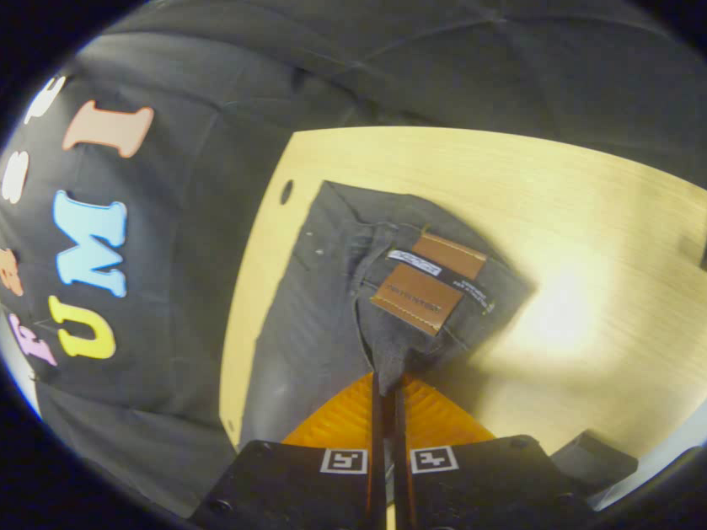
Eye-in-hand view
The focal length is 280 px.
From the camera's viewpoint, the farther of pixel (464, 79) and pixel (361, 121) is pixel (361, 121).
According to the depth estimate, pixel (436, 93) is 50.7 cm from the camera.
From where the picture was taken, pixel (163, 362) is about 85.7 cm away.
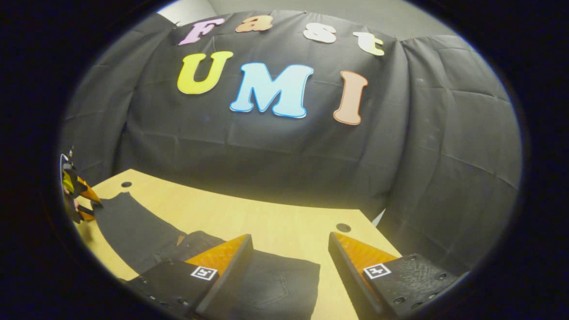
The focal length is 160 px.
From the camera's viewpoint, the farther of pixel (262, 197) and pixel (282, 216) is pixel (262, 197).
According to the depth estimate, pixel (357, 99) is 64.5 cm from the camera.
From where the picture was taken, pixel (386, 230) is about 61.8 cm away.
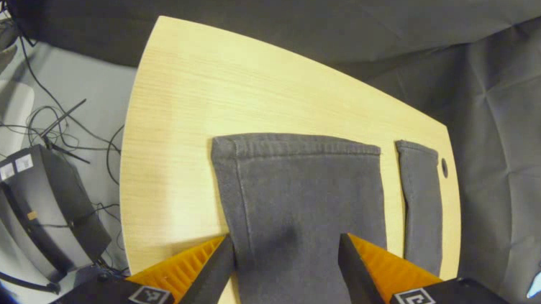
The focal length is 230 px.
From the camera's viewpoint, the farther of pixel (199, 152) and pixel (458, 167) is pixel (458, 167).
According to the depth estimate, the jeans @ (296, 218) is 21.0 cm from the camera.
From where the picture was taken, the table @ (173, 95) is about 19.8 cm away.
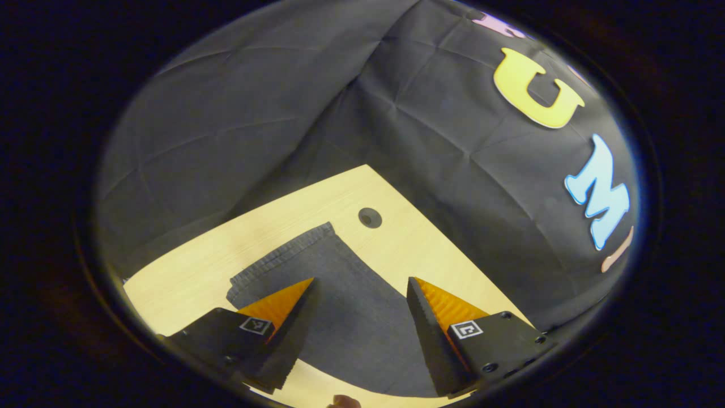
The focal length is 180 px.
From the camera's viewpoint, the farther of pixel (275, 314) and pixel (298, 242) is pixel (298, 242).
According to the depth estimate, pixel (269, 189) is 104.0 cm from the camera.
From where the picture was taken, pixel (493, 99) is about 35.1 cm away.
